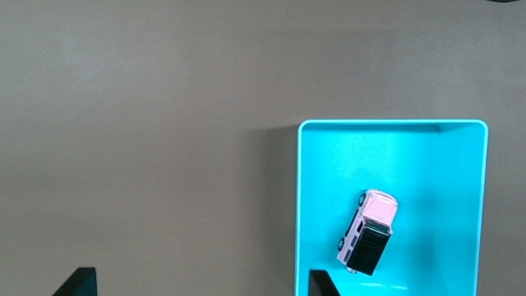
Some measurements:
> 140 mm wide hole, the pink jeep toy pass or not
yes
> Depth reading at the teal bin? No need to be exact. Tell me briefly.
Estimated at 565 mm.
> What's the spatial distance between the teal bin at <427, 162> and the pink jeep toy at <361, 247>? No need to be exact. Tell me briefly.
That's roughly 174 mm.
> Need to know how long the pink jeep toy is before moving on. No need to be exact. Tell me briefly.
I'd put the pink jeep toy at 131 mm.
